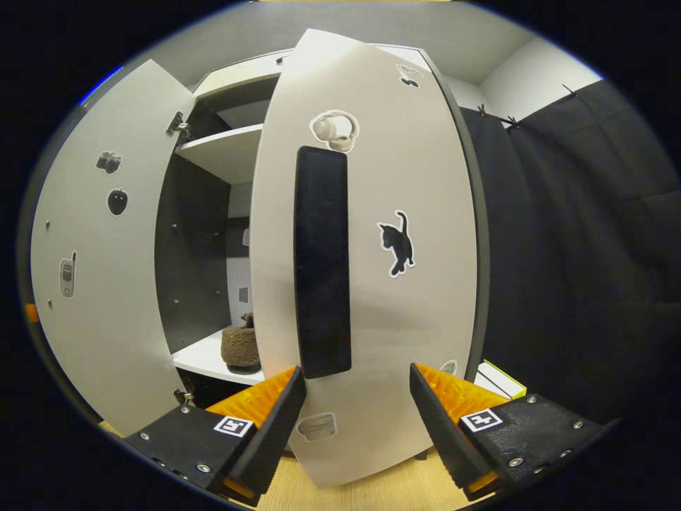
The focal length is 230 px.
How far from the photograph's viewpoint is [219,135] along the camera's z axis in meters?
0.31

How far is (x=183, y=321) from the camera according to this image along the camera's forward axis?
0.35 metres

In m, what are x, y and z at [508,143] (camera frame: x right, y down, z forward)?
(0.709, -0.556, 0.659)

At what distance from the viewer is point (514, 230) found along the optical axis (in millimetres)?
619

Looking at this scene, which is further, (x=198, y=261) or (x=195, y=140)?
(x=198, y=261)

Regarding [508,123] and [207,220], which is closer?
[207,220]

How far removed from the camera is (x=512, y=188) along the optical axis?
63.5cm

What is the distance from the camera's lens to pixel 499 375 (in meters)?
0.29

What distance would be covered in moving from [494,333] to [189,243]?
2.981 feet

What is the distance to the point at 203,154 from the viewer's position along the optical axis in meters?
0.35

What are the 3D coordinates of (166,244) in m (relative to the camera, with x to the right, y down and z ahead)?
(-0.312, -0.025, 0.317)

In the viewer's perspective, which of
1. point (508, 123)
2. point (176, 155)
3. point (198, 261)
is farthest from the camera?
point (508, 123)

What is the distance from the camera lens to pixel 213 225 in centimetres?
48.9

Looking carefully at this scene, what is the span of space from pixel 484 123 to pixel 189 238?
44.91 inches

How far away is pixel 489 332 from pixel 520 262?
0.30 meters

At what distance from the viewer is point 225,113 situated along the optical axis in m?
0.39

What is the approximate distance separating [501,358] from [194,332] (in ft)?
3.06
